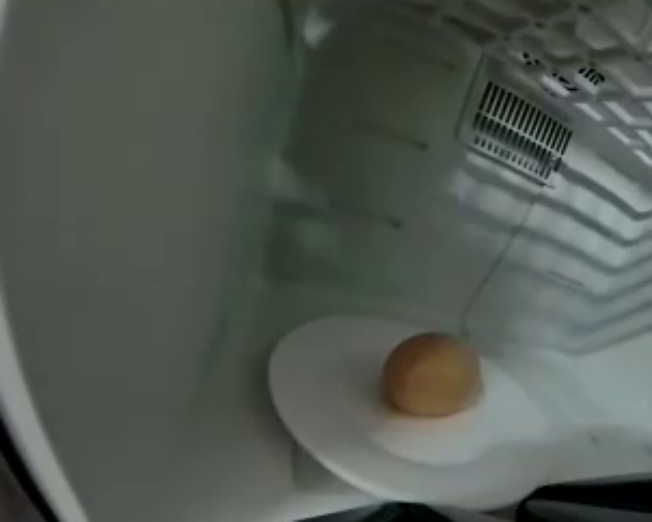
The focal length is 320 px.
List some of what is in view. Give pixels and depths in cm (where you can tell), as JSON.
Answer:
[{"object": "white plate", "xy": [344, 415]}, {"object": "brown egg", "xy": [430, 374], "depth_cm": 13.6}]

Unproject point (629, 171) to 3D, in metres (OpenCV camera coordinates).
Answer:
(0.269, -0.103, 0.227)

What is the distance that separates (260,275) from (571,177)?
26.8cm

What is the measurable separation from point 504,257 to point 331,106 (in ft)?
0.597

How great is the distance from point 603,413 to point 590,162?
22.0 centimetres

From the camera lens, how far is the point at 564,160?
0.765 ft

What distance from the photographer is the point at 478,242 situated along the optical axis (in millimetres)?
254

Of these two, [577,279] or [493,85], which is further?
[577,279]

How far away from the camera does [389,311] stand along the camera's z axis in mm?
265

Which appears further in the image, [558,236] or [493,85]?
[558,236]

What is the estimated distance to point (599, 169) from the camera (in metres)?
0.233

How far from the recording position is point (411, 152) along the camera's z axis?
0.231m

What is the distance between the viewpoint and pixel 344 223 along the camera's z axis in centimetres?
24.4

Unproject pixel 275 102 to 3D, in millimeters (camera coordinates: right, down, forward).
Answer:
(-31, -92, 193)

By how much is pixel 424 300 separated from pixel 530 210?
121 mm

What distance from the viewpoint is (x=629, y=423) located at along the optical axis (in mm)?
166

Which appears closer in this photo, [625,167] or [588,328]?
[625,167]

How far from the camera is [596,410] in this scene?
180mm
